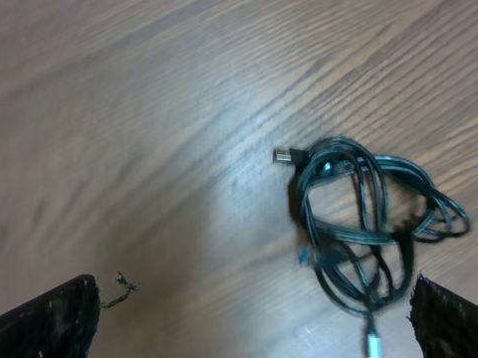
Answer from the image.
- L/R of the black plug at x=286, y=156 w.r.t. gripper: right
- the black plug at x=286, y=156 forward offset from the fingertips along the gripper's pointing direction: 0.192 m
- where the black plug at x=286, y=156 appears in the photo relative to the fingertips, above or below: above
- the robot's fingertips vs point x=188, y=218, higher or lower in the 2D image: lower
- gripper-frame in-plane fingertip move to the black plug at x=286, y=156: right 0.023 m / down 0.034 m
